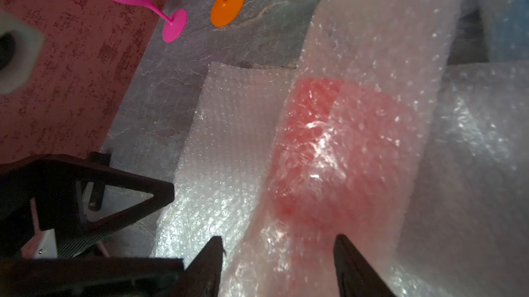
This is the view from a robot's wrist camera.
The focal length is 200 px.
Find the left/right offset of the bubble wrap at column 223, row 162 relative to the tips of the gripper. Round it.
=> Roughly 0.06 meters to the left.
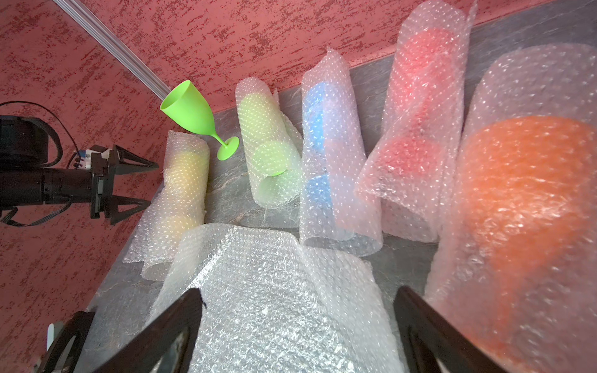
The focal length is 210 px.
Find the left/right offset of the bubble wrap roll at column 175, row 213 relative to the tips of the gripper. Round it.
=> Roughly 0.23 meters to the left.
